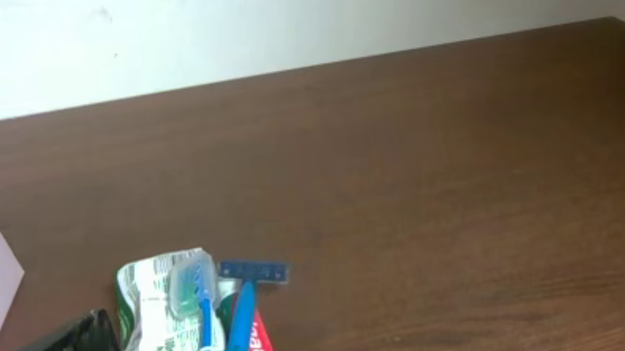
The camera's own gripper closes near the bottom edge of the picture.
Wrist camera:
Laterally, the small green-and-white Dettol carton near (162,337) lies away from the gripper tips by 11 cm to the left.
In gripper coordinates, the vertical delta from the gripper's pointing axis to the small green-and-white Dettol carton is 13 cm down.
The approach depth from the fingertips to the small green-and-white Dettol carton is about 13 cm.
